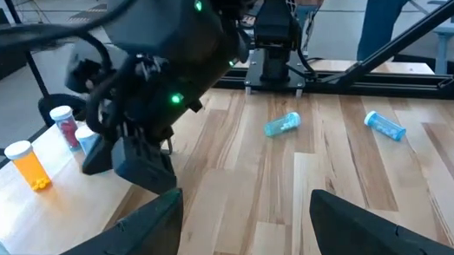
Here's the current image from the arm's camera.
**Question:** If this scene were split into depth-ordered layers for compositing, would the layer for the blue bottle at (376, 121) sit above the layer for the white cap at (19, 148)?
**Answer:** no

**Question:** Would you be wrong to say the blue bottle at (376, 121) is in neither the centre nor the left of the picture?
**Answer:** no

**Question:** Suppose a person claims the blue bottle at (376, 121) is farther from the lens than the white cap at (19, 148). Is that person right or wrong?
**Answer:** right

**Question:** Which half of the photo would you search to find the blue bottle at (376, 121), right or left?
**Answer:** right

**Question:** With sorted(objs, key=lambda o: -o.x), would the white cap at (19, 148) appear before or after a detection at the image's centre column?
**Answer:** after

